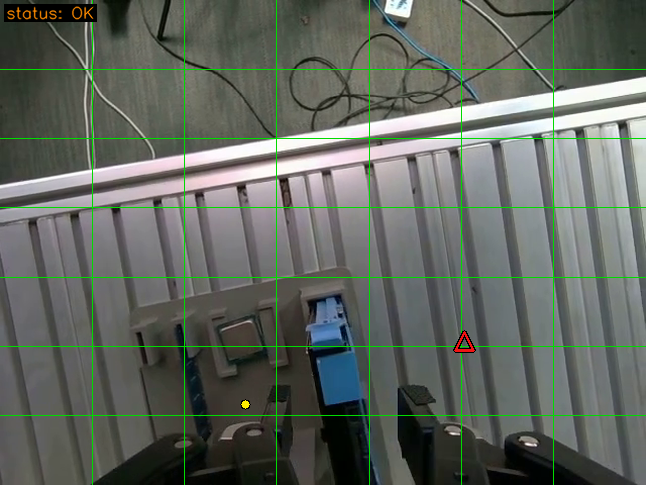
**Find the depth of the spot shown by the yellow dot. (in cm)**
36.9 centimeters

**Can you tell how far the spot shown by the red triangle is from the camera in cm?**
37.6 centimeters

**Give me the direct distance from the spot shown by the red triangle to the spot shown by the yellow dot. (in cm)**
21.3 centimeters

